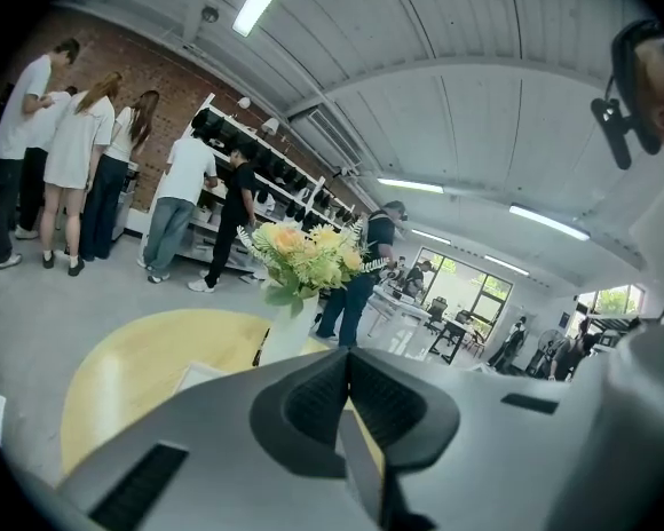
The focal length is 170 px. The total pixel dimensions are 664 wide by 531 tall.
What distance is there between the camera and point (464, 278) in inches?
157.98

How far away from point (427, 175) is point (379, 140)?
1.037 meters

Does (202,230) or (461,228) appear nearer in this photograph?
(202,230)

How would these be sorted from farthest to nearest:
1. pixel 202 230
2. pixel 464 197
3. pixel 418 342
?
pixel 418 342 → pixel 464 197 → pixel 202 230

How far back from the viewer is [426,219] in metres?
4.186

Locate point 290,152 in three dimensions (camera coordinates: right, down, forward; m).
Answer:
(-0.753, -1.964, 2.676)

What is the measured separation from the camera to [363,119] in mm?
2022

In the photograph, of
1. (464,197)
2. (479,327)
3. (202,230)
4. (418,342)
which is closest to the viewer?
(202,230)

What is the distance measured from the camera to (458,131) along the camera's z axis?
4.513 feet

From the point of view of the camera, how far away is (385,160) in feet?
9.191

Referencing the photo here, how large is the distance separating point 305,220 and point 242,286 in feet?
4.644

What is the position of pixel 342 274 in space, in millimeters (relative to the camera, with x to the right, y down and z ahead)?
(18, 14, 284)

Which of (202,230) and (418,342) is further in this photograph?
(418,342)

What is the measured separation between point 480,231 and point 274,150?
14.167ft

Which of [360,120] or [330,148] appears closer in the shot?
[360,120]

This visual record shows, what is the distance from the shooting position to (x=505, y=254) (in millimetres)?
2955

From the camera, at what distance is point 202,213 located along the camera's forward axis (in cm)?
183.3

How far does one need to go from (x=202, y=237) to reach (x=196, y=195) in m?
0.780

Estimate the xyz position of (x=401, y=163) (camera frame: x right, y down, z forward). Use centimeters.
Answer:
(119.5, -181.0, 262.2)

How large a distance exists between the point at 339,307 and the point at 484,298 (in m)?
4.470

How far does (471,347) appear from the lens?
356.5 centimetres

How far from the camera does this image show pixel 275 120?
6.171 ft

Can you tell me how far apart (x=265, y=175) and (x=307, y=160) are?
1.174 metres
